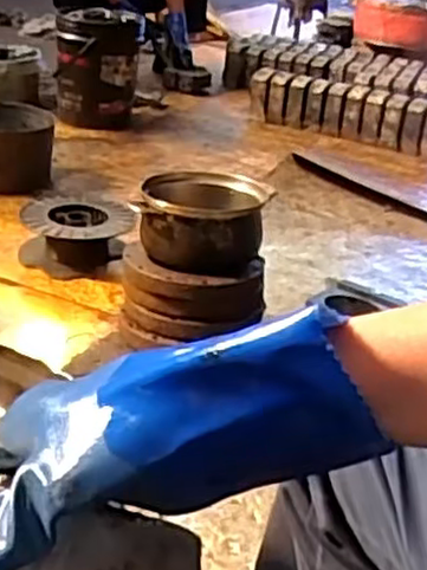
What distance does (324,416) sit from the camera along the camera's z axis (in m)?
0.375

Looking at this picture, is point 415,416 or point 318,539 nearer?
point 415,416

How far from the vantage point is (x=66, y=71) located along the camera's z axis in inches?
98.53

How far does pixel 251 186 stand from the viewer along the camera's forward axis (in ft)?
4.985

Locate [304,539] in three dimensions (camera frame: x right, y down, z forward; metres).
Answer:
(0.071, 0.199, 0.663)

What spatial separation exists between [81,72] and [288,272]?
106.8 centimetres

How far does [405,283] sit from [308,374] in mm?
1618

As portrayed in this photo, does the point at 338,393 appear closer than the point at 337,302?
Yes

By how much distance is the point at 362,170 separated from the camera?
2.646 meters

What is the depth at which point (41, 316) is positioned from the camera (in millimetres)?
1699

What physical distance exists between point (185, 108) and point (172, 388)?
2.598m

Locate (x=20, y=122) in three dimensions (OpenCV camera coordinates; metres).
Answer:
(-0.516, -0.435, 2.160)

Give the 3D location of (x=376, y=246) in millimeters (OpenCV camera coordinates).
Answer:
(414, -99, 2084)

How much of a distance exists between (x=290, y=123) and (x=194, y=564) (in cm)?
254.8

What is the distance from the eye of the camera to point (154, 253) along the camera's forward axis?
4.723 feet

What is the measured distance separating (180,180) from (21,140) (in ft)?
2.494

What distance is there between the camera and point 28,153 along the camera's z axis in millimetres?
2118

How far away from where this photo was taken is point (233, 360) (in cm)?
36.0

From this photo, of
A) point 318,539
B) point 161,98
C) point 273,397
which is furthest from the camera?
point 161,98

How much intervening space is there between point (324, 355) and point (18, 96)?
2616 mm

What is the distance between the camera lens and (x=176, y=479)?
1.301 feet

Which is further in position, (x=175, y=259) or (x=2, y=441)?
(x=175, y=259)

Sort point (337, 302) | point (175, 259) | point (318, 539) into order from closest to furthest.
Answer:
point (318, 539) → point (175, 259) → point (337, 302)
